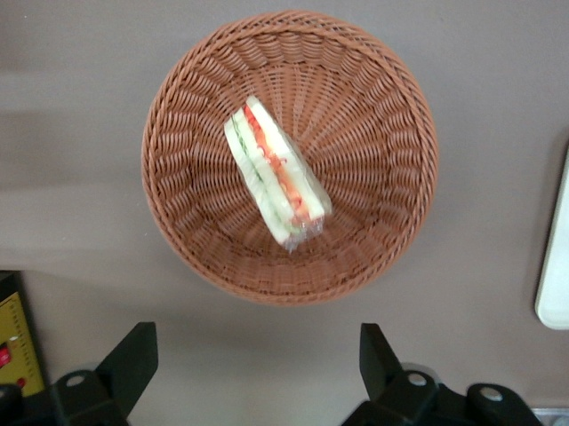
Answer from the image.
(1) depth check: the round reddish-brown basket located at (188, 106) vs the sandwich located at (273, 173), which is farther
Solution: The round reddish-brown basket.
(2) I need to know if pixel (443, 288) is closer than 100 cm to the camera. (yes/no)
Solution: Yes.
(3) Camera distance of pixel (47, 354)?
Solution: About 48.4 cm.
(4) Guess how far pixel (259, 122) is from the lens.
Solution: About 32.2 cm.
(5) What's the depth of pixel (171, 169) in this frame?
Solution: About 36.3 cm.
(6) What distance is pixel (115, 169) from the camera at?
Solution: About 39.8 cm.
